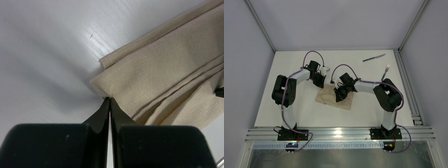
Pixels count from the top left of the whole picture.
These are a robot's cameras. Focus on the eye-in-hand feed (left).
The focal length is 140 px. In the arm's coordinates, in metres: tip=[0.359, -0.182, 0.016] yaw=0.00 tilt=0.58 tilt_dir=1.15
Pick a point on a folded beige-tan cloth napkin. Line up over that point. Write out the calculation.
Folded beige-tan cloth napkin: pixel (164, 70)
Going straight down, the gripper lands at: (108, 100)
Error right in the picture ≈ 0.066 m
Error up in the picture ≈ 0.031 m
Picture right, in the arm's axes = (cos(yaw), sin(yaw)) = (cos(0.00), sin(0.00)) = (1.000, 0.000)
Picture up, in the arm's axes = (-sin(yaw), cos(yaw)) = (0.000, 1.000)
Move = error right * picture right + error up * picture up = 0.066 * (1.000, 0.000) + 0.031 * (0.000, 1.000) = (0.066, 0.031) m
Goal = tip + move = (0.359, -0.182) + (0.066, 0.031) = (0.425, -0.151) m
Distance to move = sqrt(0.066^2 + 0.031^2) = 0.073 m
Lined up to begin with (within 0.02 m)? 0.073 >= 0.02, so no
